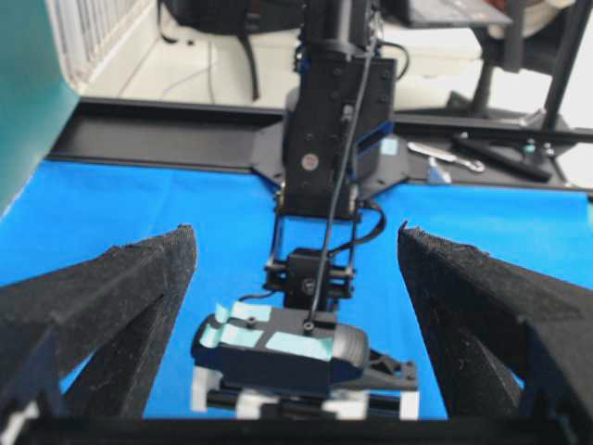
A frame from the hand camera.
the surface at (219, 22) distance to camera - 1.41 meters.
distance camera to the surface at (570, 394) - 0.09 meters.
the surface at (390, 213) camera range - 0.72 meters.
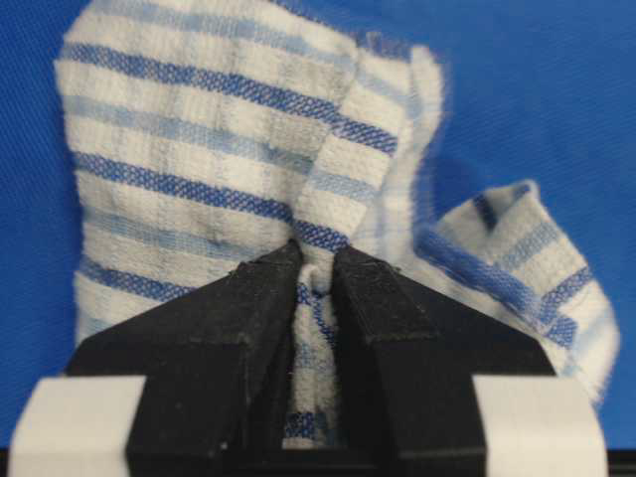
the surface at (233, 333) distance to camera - 0.10 meters.
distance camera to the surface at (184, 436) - 0.07 meters.
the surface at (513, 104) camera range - 0.17 meters.
